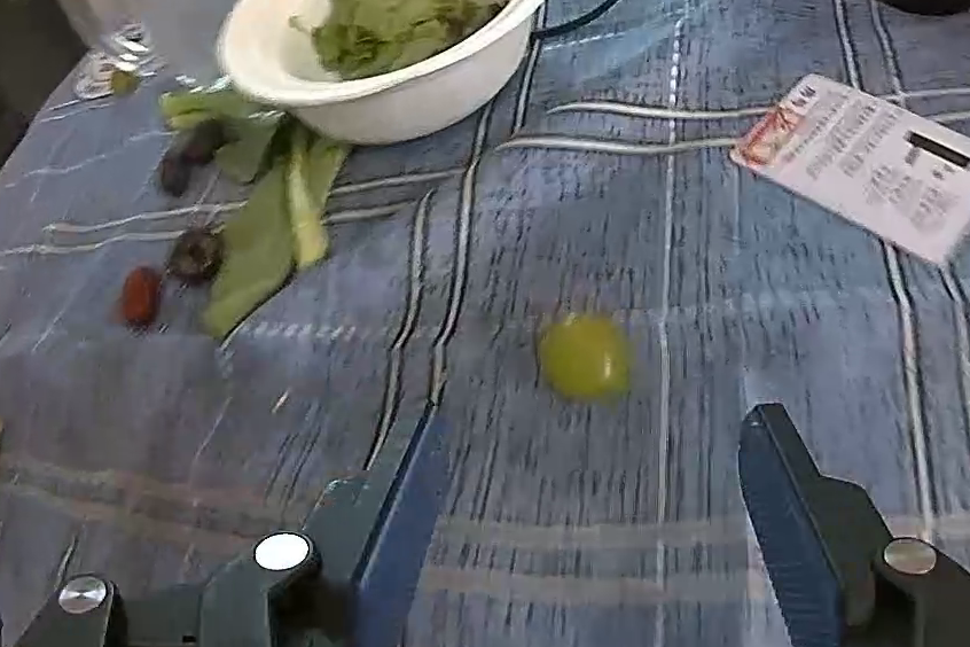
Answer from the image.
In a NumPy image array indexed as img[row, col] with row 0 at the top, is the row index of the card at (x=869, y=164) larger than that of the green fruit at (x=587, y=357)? no
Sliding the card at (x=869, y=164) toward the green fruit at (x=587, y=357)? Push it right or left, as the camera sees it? left
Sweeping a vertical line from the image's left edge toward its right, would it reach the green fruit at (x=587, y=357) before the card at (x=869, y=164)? yes
